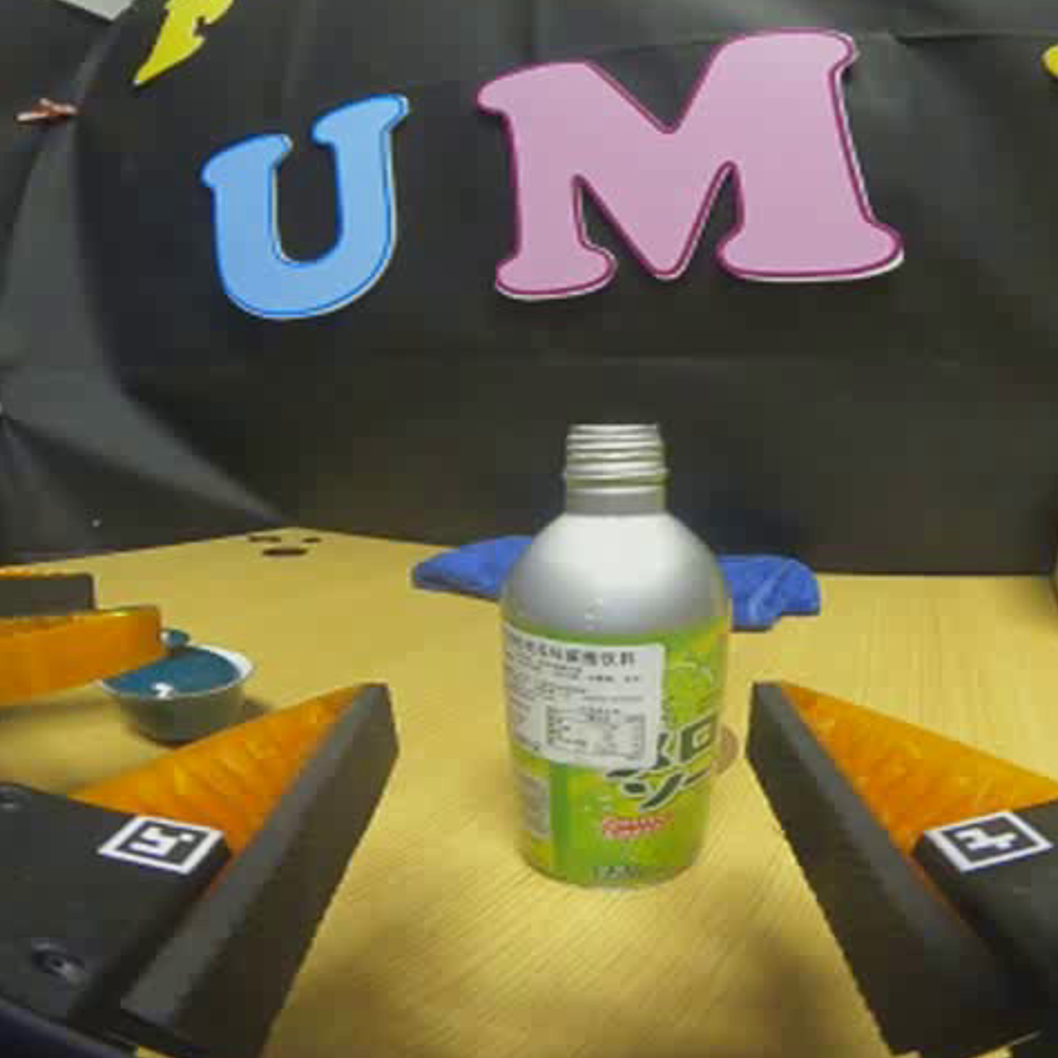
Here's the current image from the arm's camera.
What gripper opening do I need for the bottle? 5.9 cm
